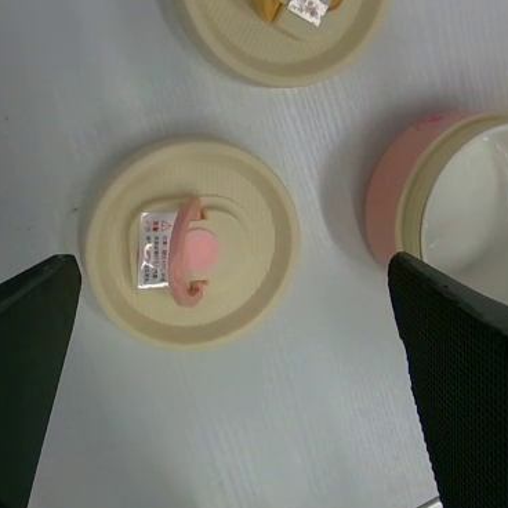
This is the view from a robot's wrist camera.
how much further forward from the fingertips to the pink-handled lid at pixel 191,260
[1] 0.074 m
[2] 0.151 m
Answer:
[1] 0.074 m
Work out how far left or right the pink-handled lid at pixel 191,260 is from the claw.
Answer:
left by 0.019 m
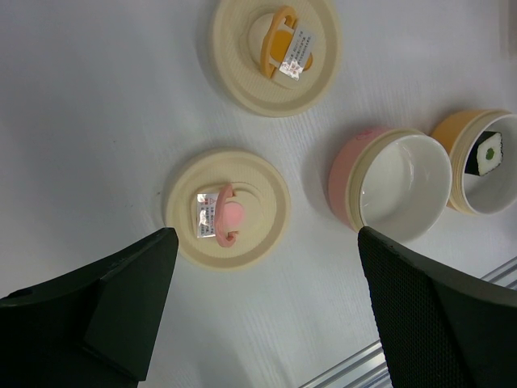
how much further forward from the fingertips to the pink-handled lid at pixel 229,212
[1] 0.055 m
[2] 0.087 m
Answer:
[2] 0.087 m
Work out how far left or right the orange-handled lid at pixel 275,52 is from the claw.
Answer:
right by 0.007 m
